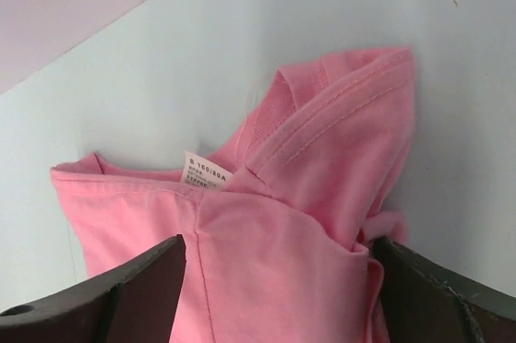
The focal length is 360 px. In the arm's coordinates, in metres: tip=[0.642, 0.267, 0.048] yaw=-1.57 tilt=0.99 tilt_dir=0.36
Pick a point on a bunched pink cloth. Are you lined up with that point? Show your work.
Bunched pink cloth: at (288, 293)
Going straight down, the gripper lands at: (279, 244)
Error right in the picture ≈ 0.006 m
Error up in the picture ≈ -0.019 m
Picture right, in the arm's axes = (cos(yaw), sin(yaw)) = (cos(-1.57), sin(-1.57)) = (0.001, -1.000)
Picture up, in the arm's axes = (-sin(yaw), cos(yaw)) = (1.000, 0.001)
Move = error right · picture right + error up · picture up = 0.006 · (0.001, -1.000) + (-0.019) · (1.000, 0.001) = (-0.019, -0.006) m
Goal = tip + move = (0.642, 0.267) + (-0.019, -0.006) = (0.623, 0.261) m
Distance to move = √((-0.019)² + (-0.006)²) = 0.01992 m
Lined up (within 0.02 m)? 0.01992 < 0.02, so yes
